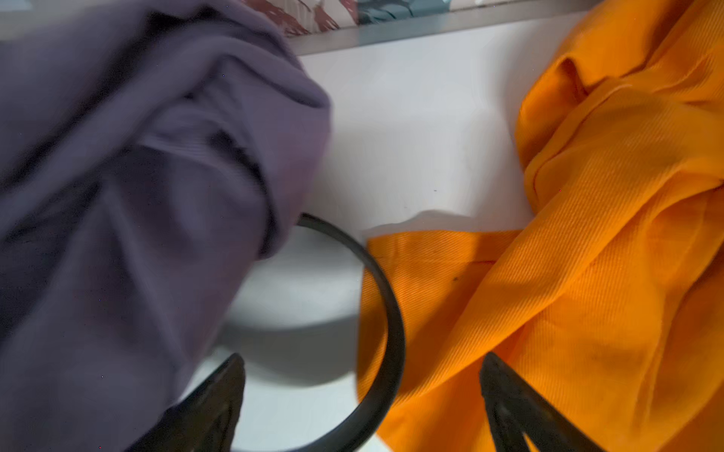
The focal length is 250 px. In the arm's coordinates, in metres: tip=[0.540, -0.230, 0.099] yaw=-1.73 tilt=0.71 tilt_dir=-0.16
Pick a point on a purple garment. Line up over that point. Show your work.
Purple garment: pixel (164, 112)
Spot straight below the gripper: (360, 330)
Gap right in the image ~ -0.075 m
Gap up in the image ~ 0.088 m
Image right, in the arm's axes = (cos(yaw), sin(yaw)) = (cos(-1.73), sin(-1.73)) = (-0.159, -0.987)
Image up, in the arm's axes = (-sin(yaw), cos(yaw)) = (0.987, -0.159)
Move = gap right * image right + gap up * image up = -0.075 * (-0.159, -0.987) + 0.088 * (0.987, -0.159) = (0.099, 0.060) m
New position = tip + move = (0.540, -0.230) + (0.099, 0.060) = (0.639, -0.170) m
Distance to move = sqrt(0.099**2 + 0.060**2) = 0.116 m
Lined up before moving (within 0.02 m)? 0.116 >= 0.02, so no
